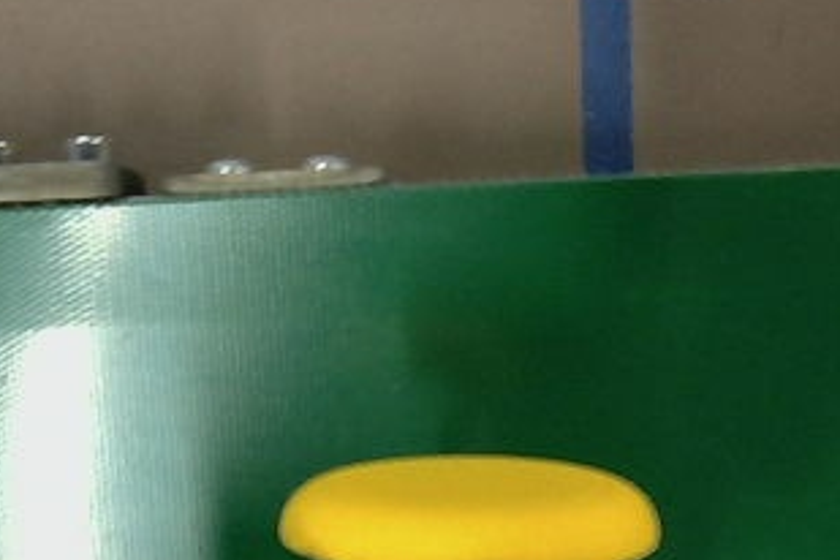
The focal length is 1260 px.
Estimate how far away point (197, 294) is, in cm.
18.7
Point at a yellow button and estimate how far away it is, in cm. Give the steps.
Position in the image: (447, 539)
Edge pixels: (284, 540), (659, 540)
Apparent size = 659 - 284 = 375 px
True size ≈ 4.5 cm
Depth = focal length × true size / apparent size = 1260 × 4.5 / 375 = 15.1 cm
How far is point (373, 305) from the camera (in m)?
0.188
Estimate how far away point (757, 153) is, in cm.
25.4
